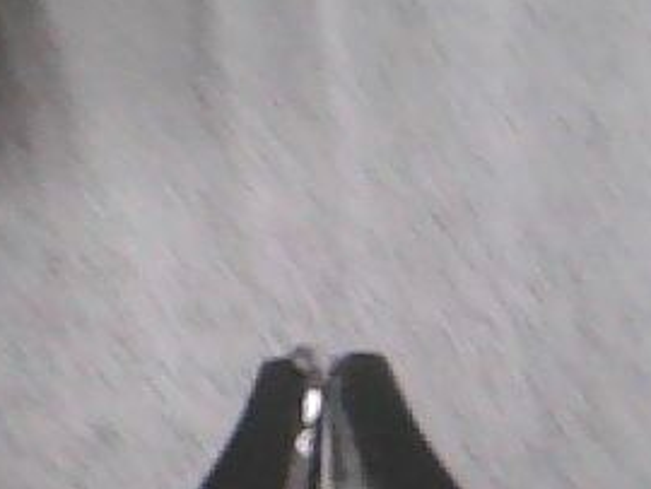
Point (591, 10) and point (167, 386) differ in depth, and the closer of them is point (167, 386).
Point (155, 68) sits 36.8 cm from the camera.
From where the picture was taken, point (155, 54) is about 37.7 cm away.
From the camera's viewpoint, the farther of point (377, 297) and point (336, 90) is point (336, 90).
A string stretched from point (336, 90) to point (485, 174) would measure 6.5 cm.
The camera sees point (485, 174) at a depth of 29.4 cm.
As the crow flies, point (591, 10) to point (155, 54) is 14.0 cm.
